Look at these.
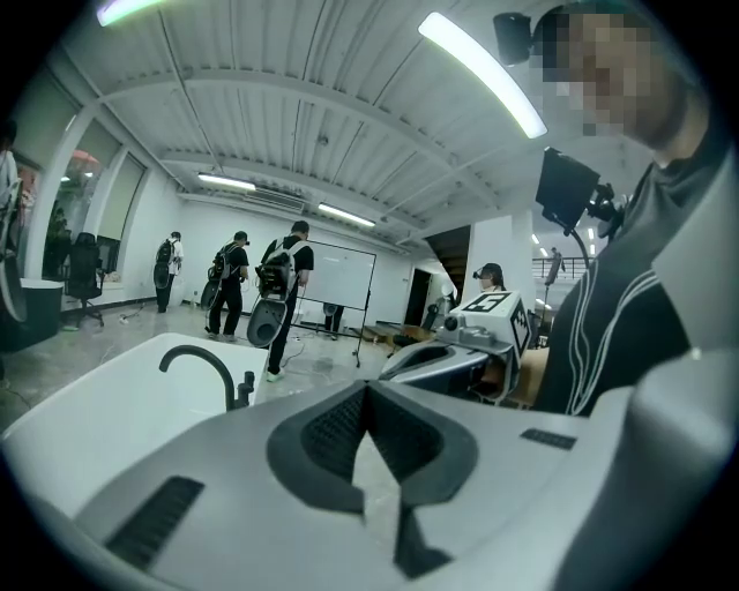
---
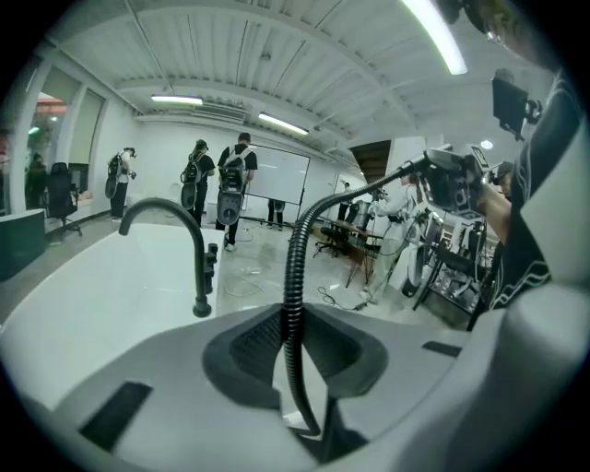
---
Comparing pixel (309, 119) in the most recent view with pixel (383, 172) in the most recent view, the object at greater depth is pixel (383, 172) in the most recent view.
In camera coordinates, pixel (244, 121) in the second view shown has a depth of 3115 mm.
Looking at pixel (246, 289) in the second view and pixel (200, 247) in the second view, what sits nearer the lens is pixel (200, 247) in the second view.
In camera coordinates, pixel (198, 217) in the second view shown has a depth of 2240 mm.
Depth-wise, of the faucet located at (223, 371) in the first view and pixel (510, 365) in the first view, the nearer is pixel (510, 365) in the first view.
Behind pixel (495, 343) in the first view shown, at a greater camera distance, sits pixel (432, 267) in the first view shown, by 4430 mm.
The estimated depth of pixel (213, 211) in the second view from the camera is 2939 mm.
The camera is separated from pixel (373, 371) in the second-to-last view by 2384 mm.
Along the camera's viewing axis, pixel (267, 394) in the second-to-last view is 1329 mm out.
